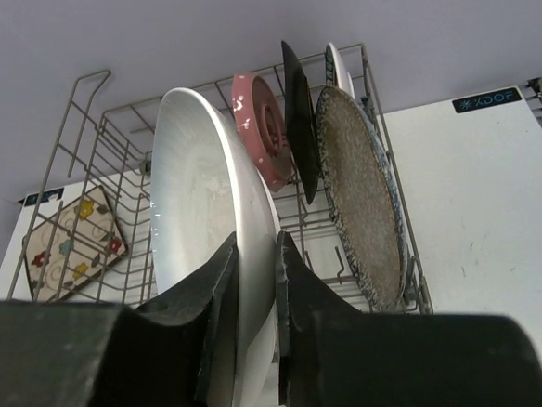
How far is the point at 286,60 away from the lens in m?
0.51

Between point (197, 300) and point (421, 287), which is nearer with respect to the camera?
point (197, 300)

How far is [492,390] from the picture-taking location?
0.098 ft

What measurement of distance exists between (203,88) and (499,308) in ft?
1.90

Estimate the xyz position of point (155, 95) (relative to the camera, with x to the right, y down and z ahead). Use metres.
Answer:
(-0.210, -0.197, 0.660)

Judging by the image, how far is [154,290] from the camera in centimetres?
64.2

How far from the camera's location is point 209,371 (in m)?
0.07

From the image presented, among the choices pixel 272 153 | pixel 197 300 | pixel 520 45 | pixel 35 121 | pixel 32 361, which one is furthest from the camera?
pixel 35 121

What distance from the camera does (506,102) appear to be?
637 mm

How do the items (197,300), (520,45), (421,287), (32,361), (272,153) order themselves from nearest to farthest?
(32,361) → (197,300) → (421,287) → (272,153) → (520,45)

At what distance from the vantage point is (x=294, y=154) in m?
0.49

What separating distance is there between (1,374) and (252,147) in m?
0.48

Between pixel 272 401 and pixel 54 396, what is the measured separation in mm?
552

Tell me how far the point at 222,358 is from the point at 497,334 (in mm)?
63

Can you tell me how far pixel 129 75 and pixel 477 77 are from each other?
2.019 ft

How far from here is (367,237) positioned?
0.46 m

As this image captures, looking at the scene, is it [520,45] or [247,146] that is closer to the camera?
[247,146]

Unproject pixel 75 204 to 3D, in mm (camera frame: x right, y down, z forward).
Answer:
(-434, 3, 808)

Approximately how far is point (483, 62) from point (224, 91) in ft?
1.50

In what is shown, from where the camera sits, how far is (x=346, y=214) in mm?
534

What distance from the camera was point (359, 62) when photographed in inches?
23.91

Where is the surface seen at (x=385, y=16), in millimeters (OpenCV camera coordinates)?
(174, -284, 545)

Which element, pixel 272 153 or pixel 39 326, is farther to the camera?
pixel 272 153
